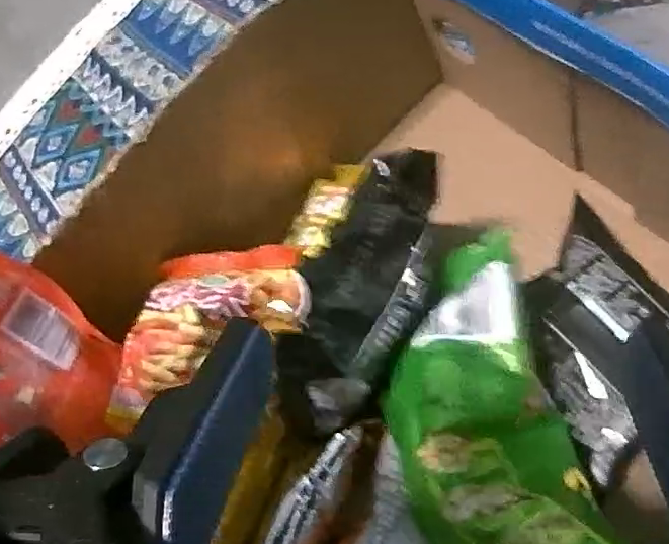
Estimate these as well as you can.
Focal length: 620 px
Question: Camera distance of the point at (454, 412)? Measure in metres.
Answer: 0.186 metres

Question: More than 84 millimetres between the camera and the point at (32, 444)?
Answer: Yes

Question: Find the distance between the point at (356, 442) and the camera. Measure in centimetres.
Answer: 24.8 centimetres

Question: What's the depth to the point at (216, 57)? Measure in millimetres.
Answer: 224 millimetres

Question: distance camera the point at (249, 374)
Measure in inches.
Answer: 4.2 inches

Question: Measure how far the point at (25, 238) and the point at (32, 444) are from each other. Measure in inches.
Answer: 12.5 inches

